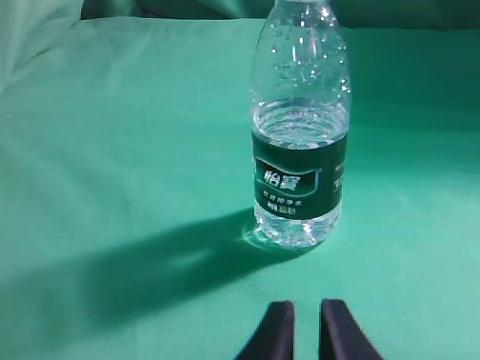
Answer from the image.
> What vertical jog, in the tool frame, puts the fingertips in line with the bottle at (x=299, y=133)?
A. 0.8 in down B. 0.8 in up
B
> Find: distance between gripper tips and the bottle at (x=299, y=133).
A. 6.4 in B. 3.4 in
A
